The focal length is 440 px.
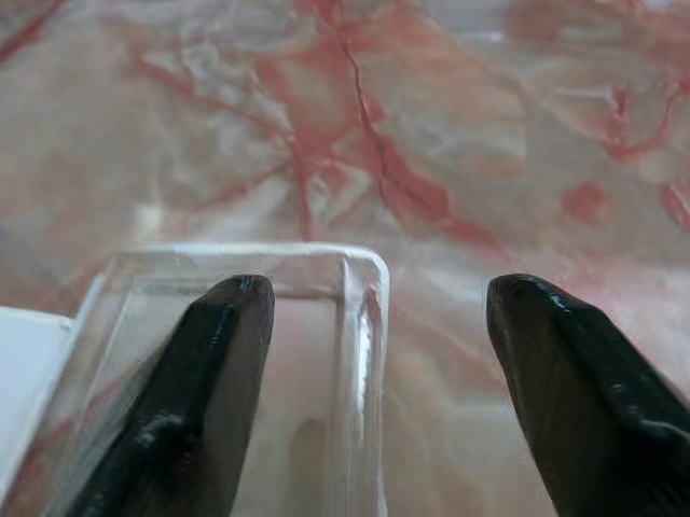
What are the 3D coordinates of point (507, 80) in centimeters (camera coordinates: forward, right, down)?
(26.7, 9.8, -10.8)

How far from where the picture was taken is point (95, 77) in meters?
0.292

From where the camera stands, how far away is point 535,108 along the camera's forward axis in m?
0.248

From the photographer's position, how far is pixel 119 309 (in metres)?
0.175

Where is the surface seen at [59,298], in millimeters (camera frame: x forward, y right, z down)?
(178, -118, 18)

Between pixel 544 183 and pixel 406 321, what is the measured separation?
0.339 ft

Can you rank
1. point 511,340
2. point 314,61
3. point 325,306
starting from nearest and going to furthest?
point 511,340, point 325,306, point 314,61

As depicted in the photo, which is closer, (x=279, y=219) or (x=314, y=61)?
(x=279, y=219)

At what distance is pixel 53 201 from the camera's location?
0.218 metres

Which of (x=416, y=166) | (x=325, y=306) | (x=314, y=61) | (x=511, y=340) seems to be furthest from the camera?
(x=314, y=61)

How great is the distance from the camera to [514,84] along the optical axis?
0.264 metres

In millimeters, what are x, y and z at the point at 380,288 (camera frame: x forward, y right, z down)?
(177, 13, 13)

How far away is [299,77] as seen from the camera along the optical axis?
10.99 inches

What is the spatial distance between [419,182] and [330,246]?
5.8 cm

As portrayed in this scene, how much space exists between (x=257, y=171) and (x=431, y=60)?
14.5cm

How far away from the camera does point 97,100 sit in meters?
0.273

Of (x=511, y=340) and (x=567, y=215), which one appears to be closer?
(x=511, y=340)

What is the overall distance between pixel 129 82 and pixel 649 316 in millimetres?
314

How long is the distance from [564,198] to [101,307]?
207mm

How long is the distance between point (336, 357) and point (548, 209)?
11.9cm

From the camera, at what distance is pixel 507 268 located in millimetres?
180

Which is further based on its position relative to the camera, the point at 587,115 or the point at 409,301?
the point at 587,115

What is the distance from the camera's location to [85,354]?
16.3 centimetres
